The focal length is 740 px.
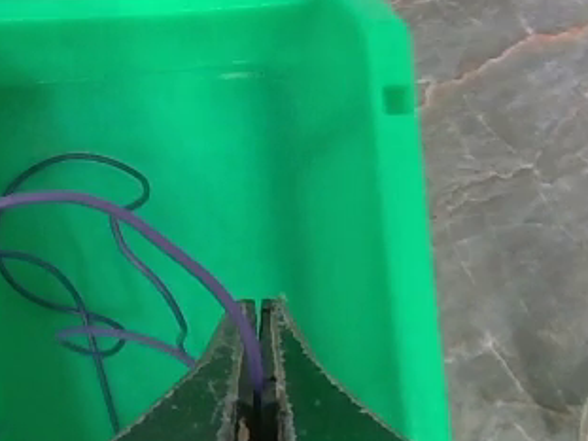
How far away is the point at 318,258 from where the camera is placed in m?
0.22

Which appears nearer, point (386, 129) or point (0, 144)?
point (386, 129)

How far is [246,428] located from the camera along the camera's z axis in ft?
0.29

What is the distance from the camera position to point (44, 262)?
0.721 feet

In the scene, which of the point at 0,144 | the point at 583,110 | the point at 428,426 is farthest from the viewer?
the point at 583,110

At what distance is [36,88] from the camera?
0.22 metres

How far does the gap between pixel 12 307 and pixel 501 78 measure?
0.18 m

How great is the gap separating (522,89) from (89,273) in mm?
157

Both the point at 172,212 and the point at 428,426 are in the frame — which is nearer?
the point at 428,426

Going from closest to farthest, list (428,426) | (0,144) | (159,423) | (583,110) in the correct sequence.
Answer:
(159,423), (428,426), (0,144), (583,110)

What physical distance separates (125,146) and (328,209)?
2.73 inches

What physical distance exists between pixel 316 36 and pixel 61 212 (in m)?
0.09

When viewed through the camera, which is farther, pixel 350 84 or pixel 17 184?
pixel 17 184

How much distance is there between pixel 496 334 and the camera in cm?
24.8

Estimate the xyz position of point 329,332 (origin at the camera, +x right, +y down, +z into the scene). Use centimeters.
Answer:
(1.0, 3.2, 20.9)

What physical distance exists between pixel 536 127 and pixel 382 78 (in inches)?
4.37

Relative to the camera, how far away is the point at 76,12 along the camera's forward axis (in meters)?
0.19

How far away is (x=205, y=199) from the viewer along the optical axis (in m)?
0.23

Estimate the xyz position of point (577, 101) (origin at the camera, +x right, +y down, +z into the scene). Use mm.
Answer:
(98, -41, 260)

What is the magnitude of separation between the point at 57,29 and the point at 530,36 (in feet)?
0.52

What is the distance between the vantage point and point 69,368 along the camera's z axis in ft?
0.72

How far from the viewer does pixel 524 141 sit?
0.26 metres

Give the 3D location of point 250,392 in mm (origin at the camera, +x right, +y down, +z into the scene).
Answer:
(-6, 23, 99)
